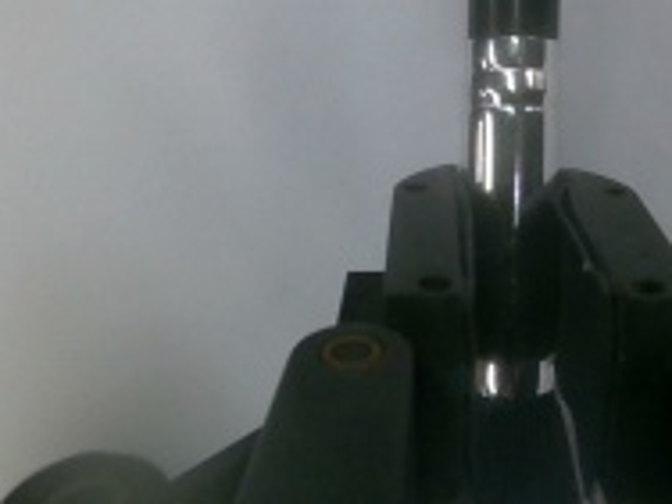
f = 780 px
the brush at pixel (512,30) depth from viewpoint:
8.0 centimeters
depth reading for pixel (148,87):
15.7 centimeters
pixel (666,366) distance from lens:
7.1 centimeters
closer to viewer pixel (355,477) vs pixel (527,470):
pixel (355,477)
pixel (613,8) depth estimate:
12.3 centimeters
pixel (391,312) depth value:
7.6 centimeters
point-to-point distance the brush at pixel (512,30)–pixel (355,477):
4.9 centimeters
